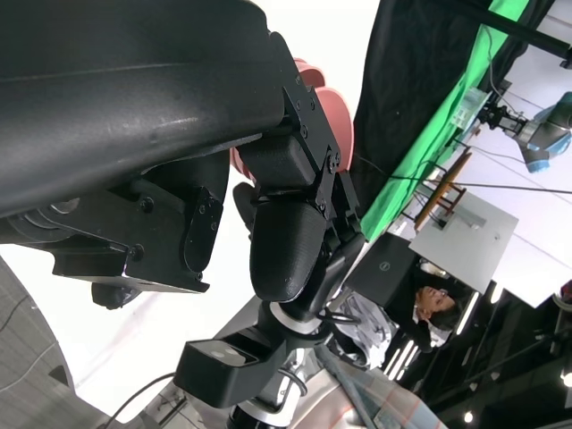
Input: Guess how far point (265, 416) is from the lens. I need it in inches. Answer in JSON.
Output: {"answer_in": 13.1}
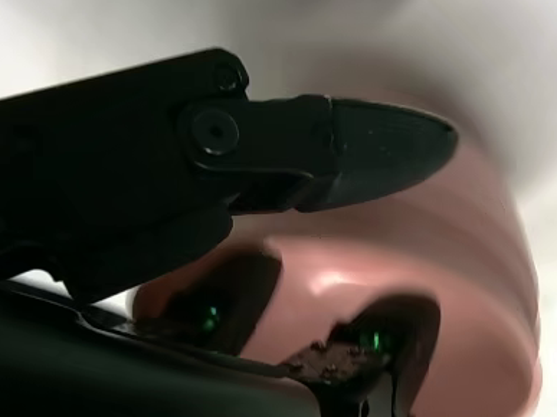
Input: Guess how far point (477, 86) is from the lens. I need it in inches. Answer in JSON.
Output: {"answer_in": 6.9}
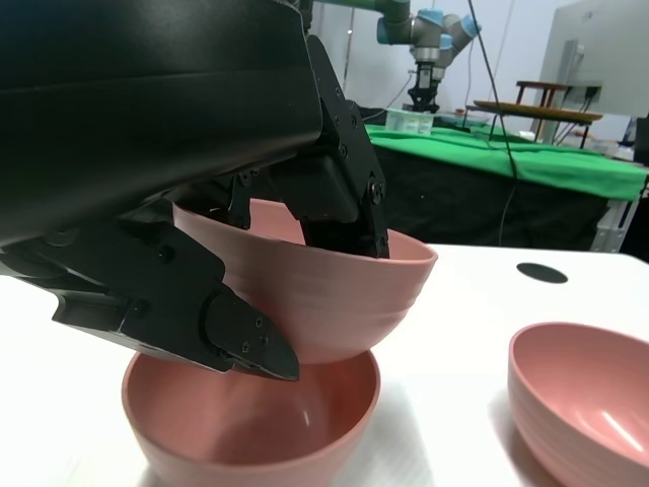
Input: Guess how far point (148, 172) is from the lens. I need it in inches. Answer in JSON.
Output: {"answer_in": 2.4}
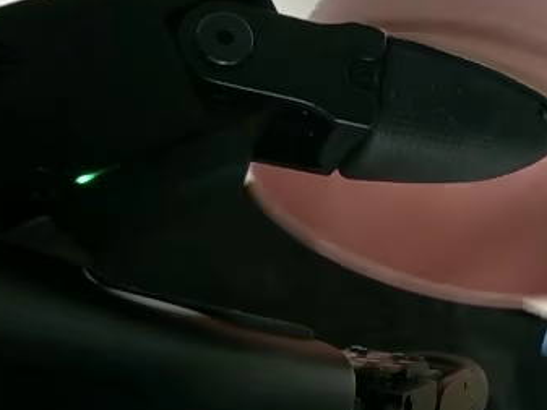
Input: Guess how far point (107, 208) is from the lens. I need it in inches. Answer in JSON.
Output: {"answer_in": 3.2}
